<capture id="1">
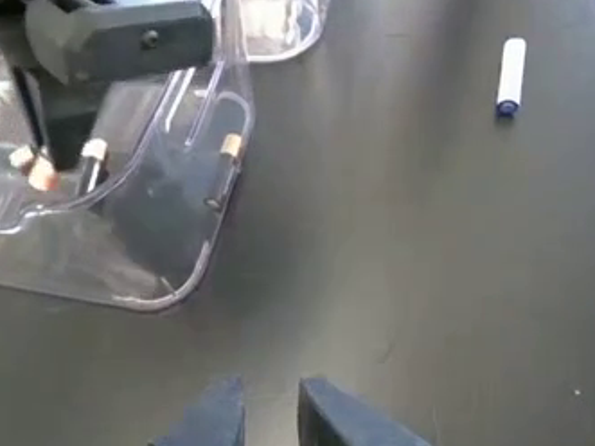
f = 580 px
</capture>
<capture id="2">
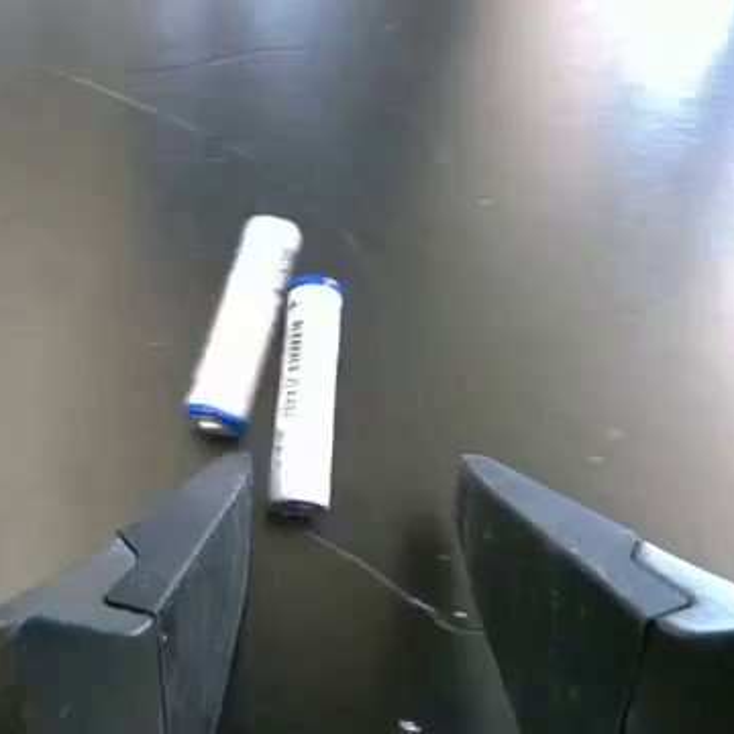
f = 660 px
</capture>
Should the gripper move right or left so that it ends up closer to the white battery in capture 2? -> left
